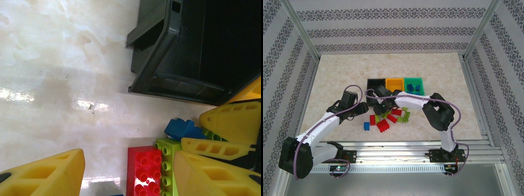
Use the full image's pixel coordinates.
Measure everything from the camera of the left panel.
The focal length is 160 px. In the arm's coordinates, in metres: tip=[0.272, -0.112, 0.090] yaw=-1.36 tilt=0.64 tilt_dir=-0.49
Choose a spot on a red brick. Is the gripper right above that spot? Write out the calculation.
Red brick: pixel (143, 171)
Going straight down, the gripper lands at: (95, 134)
Offset right in the picture: about 0.044 m
Offset up in the picture: about -0.038 m
Picture right, in the arm's axes = (cos(yaw), sin(yaw)) = (cos(-1.36), sin(-1.36)) = (0.209, -0.978)
Picture up, in the arm's axes = (-sin(yaw), cos(yaw)) = (0.978, 0.209)
Move = offset right * picture right + offset up * picture up = 0.044 * (0.209, -0.978) + (-0.038) * (0.978, 0.209) = (-0.028, -0.051) m
Goal = tip + move = (0.272, -0.112) + (-0.028, -0.051) = (0.244, -0.163) m
Length of the move = sqrt((-0.028)^2 + (-0.051)^2) = 0.058 m
Lined up (within 0.02 m)? 0.058 >= 0.02, so no
